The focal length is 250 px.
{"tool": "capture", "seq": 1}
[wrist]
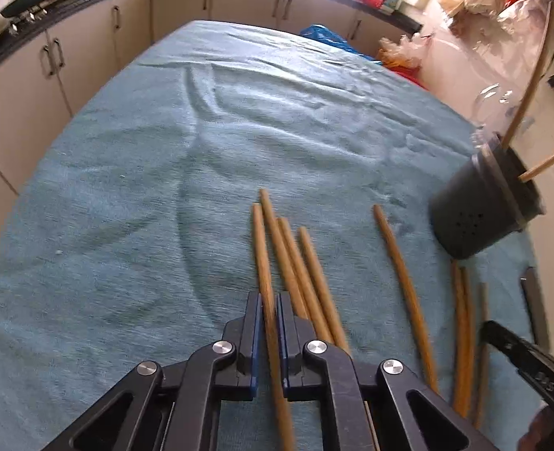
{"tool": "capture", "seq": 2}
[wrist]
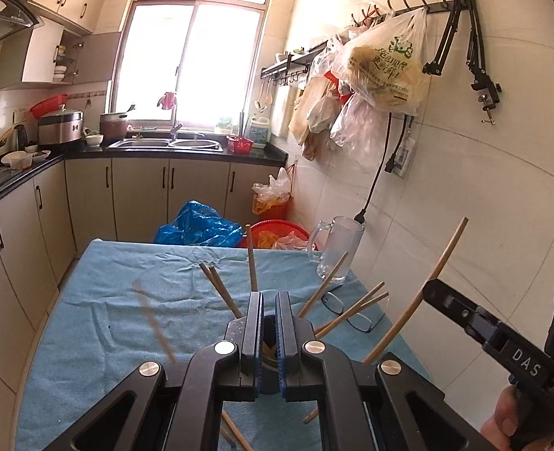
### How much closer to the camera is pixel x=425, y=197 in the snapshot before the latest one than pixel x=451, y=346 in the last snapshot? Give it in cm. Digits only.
22.3

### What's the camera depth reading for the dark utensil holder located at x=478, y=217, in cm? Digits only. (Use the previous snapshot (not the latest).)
14.7

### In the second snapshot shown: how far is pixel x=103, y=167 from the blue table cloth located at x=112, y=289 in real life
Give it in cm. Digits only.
114.2

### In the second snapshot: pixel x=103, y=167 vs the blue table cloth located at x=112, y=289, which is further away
pixel x=103, y=167

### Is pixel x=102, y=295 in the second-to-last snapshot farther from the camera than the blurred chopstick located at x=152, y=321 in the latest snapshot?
No.

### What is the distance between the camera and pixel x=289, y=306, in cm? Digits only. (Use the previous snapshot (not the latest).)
10.5

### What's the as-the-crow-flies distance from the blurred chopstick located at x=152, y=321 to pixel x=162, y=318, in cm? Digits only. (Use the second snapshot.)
1.9

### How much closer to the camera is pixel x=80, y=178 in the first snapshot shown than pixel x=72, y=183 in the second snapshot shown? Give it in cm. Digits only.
97.7

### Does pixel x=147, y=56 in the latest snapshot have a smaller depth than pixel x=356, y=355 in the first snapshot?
No.

